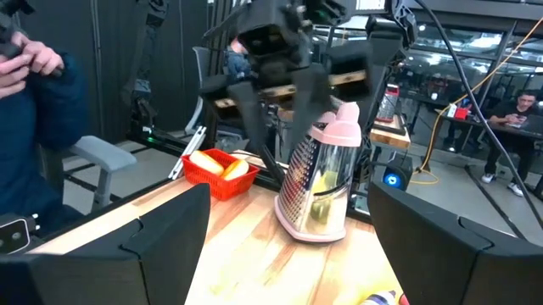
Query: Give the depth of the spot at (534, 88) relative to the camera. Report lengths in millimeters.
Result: 3452 millimetres
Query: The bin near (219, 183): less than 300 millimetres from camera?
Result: no
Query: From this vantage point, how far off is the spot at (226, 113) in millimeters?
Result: 332 millimetres
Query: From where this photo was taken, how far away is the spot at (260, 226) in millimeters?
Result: 527 millimetres
